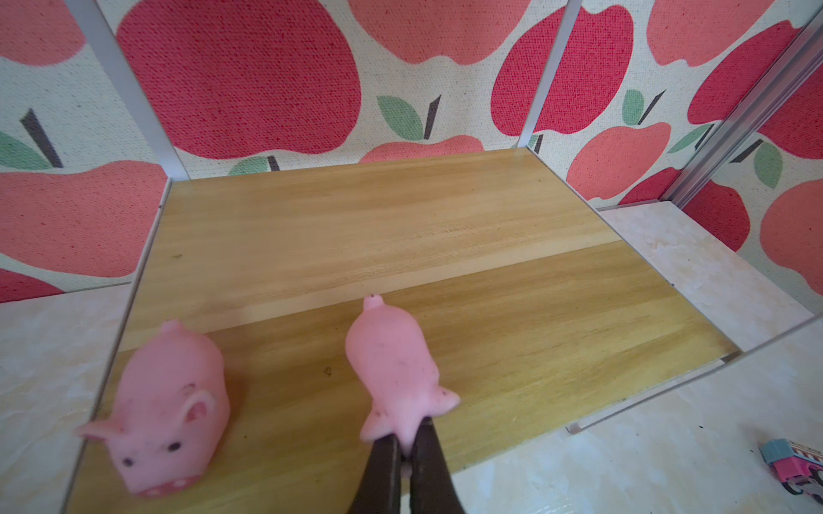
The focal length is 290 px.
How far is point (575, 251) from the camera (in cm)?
18.8
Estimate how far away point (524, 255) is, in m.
0.181
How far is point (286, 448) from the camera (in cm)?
10.6
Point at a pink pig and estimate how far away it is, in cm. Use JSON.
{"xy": [161, 432], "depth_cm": 8.5}
